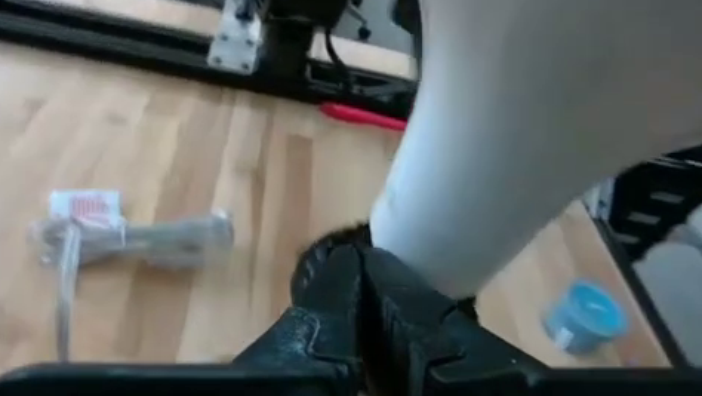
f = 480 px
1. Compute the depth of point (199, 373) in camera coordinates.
1.3 inches
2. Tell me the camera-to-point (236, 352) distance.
12.8 inches
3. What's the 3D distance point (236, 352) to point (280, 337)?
11.2 inches
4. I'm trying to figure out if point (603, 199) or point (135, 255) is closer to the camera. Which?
Point (135, 255)
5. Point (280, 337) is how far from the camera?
2.5 inches
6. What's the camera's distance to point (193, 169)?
17.1 inches
